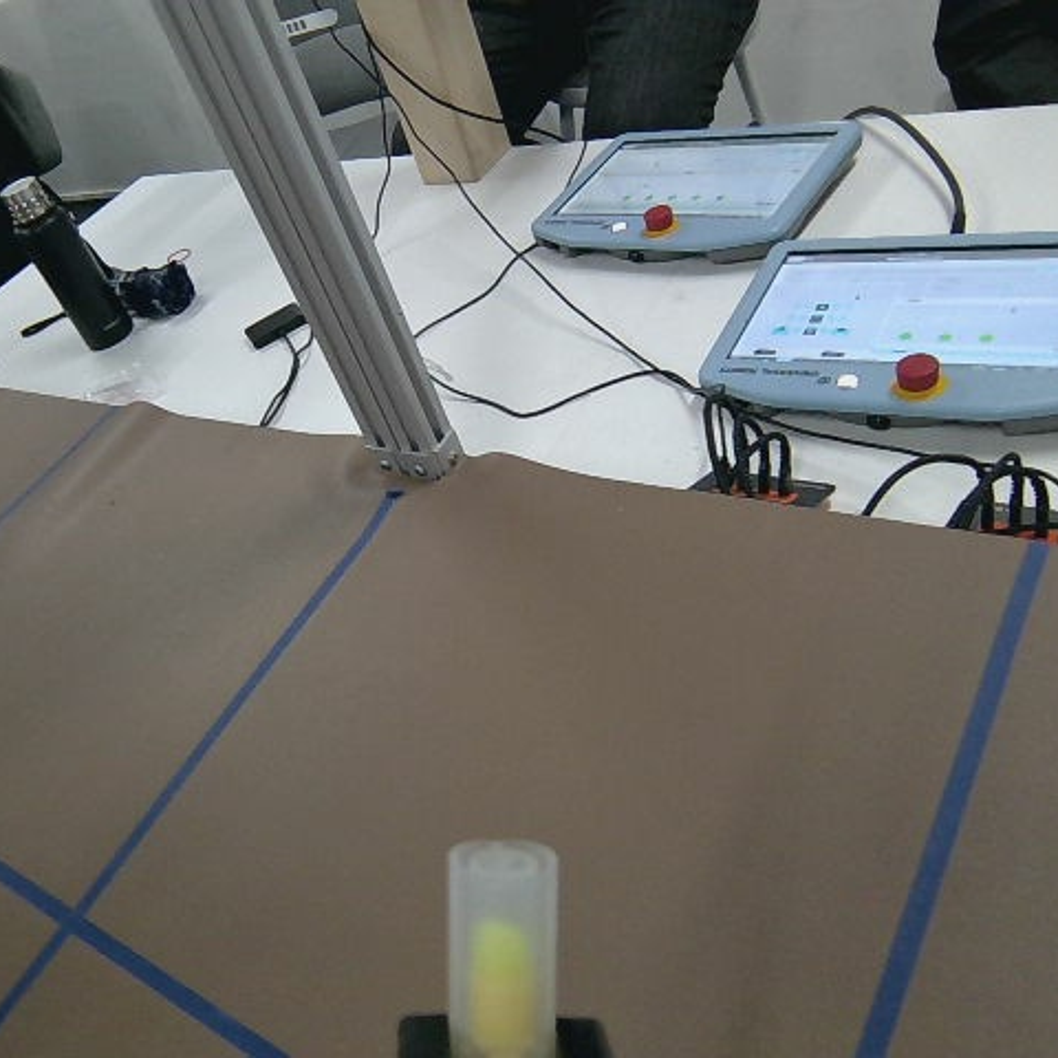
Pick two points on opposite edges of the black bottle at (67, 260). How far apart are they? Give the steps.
True size: about 7.1 cm
Edge pixels: (42, 277), (88, 247)
Apparent size = sqrt((88 - 42)^2 + (277 - 247)^2) = 55 px
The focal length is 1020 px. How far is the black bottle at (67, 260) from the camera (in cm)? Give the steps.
Distance from the camera = focal length * true size / apparent size = 1020 * 7.1 / 55 = 131.7 cm
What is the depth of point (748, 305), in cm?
89.8
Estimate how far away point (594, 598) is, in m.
0.61
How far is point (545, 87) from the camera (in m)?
1.47
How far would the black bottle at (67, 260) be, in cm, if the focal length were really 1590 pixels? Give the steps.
Distance from the camera = focal length * true size / apparent size = 1590 * 7.1 / 55 = 205.3 cm
